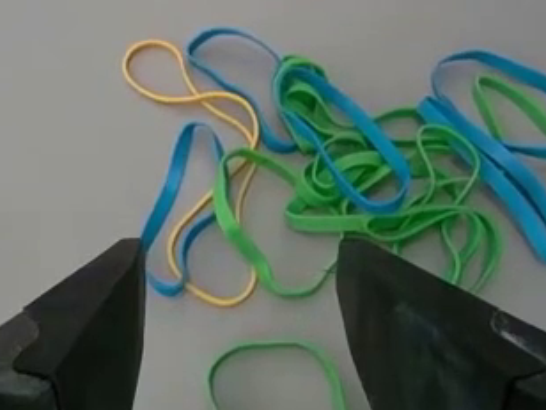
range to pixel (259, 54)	10.8 in
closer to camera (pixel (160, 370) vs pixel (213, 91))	pixel (160, 370)
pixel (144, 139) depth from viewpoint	9.8 in
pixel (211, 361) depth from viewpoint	8.5 in
